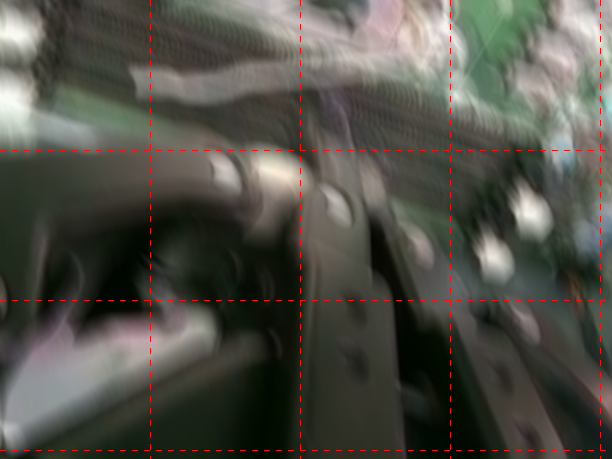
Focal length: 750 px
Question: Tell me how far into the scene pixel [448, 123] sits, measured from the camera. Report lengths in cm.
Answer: 21.2 cm.

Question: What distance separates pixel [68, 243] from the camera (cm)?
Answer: 8.8 cm.

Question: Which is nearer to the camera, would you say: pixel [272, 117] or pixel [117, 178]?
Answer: Pixel [117, 178].

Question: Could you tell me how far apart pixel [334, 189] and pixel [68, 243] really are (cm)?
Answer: 4.8 cm.

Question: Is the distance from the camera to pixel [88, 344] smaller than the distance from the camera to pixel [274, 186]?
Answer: Yes.

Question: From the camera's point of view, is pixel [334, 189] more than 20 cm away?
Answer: No.

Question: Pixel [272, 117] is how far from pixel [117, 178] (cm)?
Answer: 12.4 cm.

